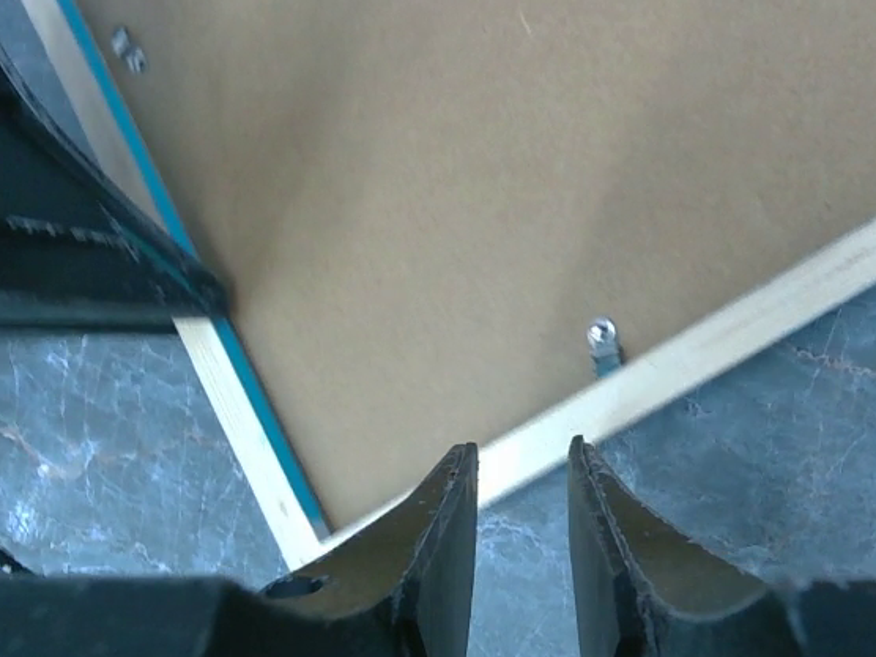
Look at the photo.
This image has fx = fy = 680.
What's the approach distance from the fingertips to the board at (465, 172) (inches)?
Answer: approximately 4.4 inches
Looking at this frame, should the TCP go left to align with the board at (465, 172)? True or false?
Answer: true
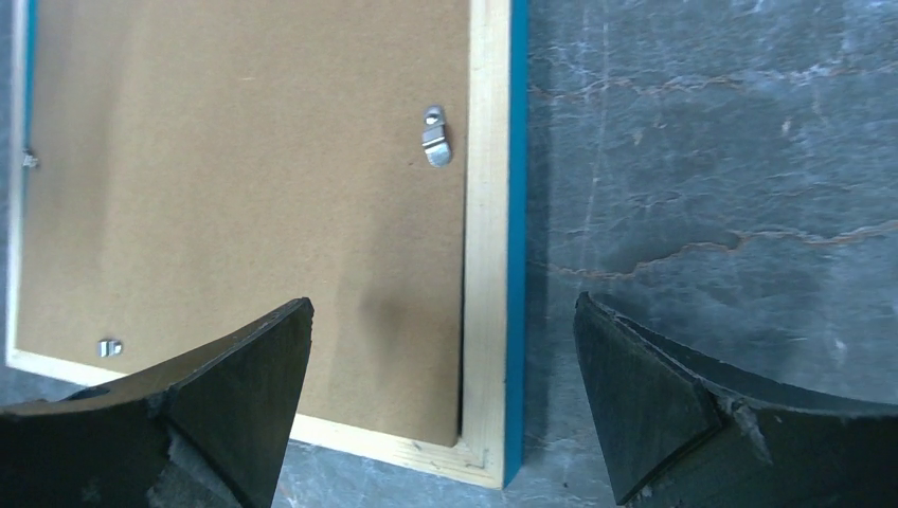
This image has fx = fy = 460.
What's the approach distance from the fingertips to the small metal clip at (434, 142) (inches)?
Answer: approximately 1.8 inches
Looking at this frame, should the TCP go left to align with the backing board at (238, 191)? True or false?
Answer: true
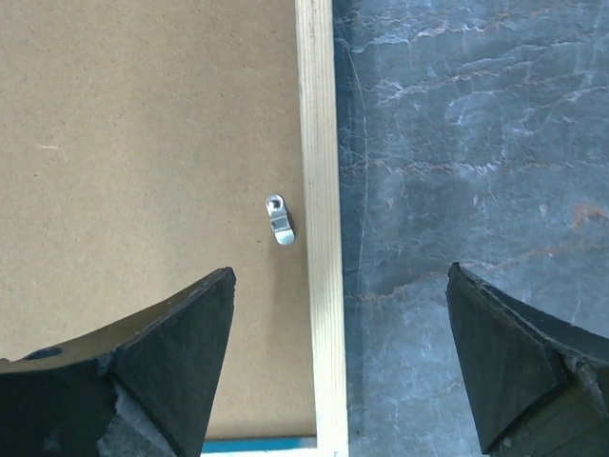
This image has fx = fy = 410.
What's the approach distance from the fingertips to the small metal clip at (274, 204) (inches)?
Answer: approximately 1.8 inches
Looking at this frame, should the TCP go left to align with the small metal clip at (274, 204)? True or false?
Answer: true
